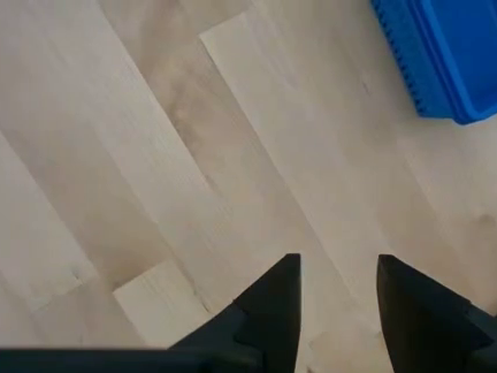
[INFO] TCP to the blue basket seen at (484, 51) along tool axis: 22.4 cm
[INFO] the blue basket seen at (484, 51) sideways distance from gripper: 13.4 cm to the right
